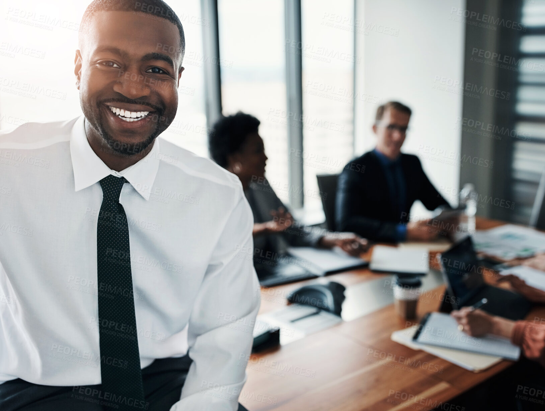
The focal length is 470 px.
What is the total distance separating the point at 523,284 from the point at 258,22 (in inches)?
105

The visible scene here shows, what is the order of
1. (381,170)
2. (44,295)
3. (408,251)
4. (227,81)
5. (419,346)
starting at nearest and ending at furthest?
(44,295) < (419,346) < (408,251) < (381,170) < (227,81)

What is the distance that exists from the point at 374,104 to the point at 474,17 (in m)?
1.02

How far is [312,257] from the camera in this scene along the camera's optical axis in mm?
2150

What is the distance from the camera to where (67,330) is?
1.10 metres

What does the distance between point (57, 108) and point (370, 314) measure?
215 cm

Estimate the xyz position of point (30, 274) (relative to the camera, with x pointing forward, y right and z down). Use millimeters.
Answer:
(1075, -549, 156)

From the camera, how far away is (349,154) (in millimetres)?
4391

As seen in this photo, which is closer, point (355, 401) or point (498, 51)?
point (355, 401)

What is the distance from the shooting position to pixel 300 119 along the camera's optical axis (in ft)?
12.7

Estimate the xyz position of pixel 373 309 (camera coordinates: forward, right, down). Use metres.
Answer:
(1.63, 0.35, 0.36)

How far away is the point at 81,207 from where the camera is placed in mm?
1098

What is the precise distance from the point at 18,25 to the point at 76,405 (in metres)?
2.18

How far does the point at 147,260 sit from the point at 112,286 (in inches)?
4.9

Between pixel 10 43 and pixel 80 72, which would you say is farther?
pixel 10 43

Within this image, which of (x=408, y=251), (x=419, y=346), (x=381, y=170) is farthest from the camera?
(x=381, y=170)

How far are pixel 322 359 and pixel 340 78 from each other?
3228 mm

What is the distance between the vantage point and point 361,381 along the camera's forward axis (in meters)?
1.24

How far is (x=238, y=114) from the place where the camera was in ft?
7.84

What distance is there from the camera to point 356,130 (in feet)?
14.3

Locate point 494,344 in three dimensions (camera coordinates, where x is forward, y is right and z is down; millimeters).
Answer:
(1403, 658, 412)

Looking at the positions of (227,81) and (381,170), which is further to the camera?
(227,81)

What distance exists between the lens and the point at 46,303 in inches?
42.6
